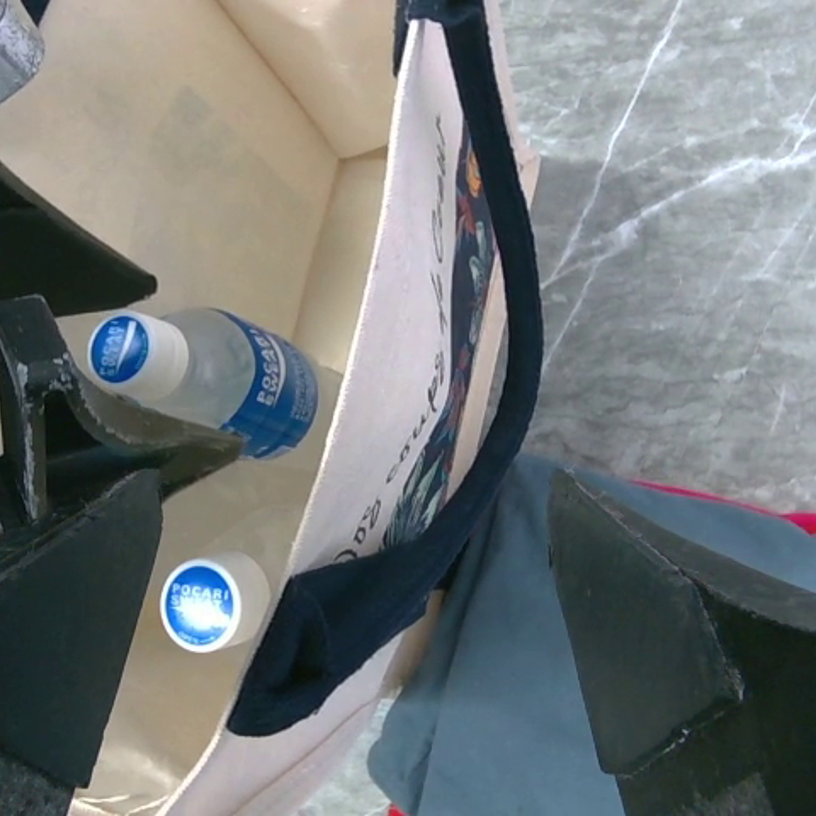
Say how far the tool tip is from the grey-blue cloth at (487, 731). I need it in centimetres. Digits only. 24.2
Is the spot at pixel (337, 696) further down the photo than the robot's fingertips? yes
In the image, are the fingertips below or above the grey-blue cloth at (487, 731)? above
